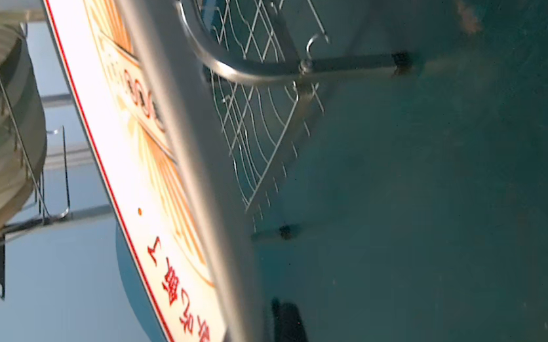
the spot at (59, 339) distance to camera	0.870 m
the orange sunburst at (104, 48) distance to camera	0.159 m
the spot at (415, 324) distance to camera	0.367 m
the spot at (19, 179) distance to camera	0.389 m
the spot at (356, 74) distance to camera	0.305 m
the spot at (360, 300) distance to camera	0.438 m
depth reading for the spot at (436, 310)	0.342 m
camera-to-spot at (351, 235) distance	0.428 m
